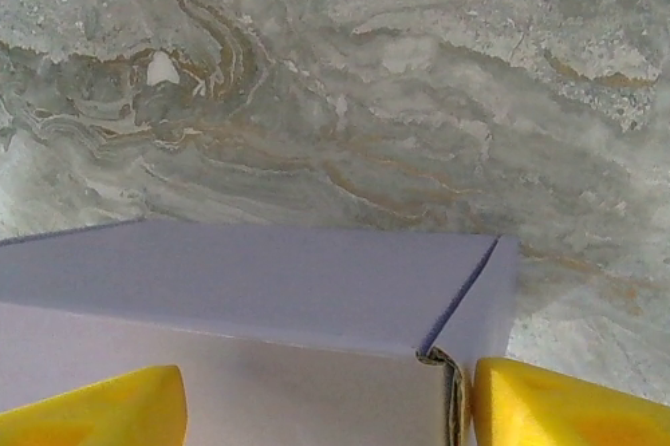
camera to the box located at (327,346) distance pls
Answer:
~0.10 metres
